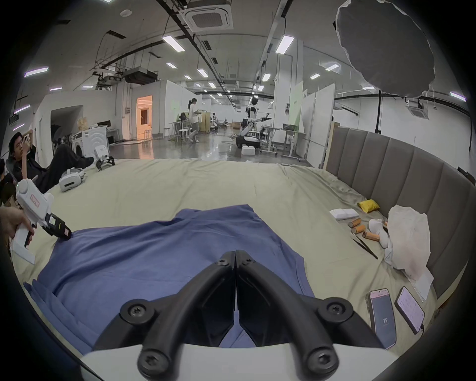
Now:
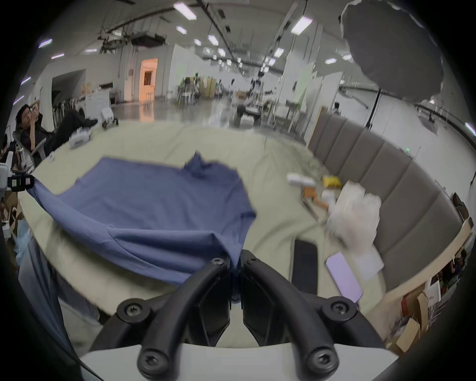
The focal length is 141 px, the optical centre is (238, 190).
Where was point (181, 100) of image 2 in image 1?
[179, 136]
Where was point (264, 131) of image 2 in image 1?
[266, 159]
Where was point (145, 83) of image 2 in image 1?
[142, 122]
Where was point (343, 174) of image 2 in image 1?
[376, 193]
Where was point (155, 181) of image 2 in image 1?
[166, 252]
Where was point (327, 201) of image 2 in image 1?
[376, 231]
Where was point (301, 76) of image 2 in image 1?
[292, 96]
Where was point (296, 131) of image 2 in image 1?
[297, 154]
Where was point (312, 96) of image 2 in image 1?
[308, 115]
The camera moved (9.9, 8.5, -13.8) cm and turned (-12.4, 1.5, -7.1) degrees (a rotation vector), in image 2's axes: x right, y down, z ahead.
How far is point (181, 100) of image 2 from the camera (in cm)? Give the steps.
Same point in image 1: (179, 136)
Lens distortion: too large to triangulate
Depth ≈ 462.9 cm
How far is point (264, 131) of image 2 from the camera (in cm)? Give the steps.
Same point in image 1: (266, 159)
Lens distortion: small
With the camera's turn undone = (266, 159) rotated by (12.4, -1.5, 7.1) degrees = (270, 129)
Parallax in x = 270 - 264 = 6 px, too small to triangulate
Depth ≈ 312.3 cm
